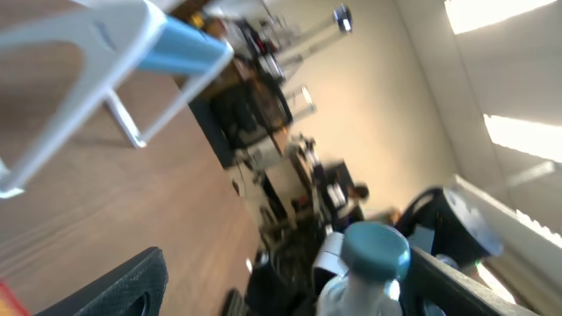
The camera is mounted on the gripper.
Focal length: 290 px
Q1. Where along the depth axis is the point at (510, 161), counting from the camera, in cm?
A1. roughly 317.0 centimeters

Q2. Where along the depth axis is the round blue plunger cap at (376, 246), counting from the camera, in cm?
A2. roughly 8.2 centimeters

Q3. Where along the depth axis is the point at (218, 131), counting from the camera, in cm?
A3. roughly 242.9 centimeters

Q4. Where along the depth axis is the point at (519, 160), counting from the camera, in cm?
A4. roughly 303.7 centimeters

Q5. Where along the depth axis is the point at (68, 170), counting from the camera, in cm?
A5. roughly 43.5 centimeters

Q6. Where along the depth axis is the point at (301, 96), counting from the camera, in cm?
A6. roughly 382.7 centimeters

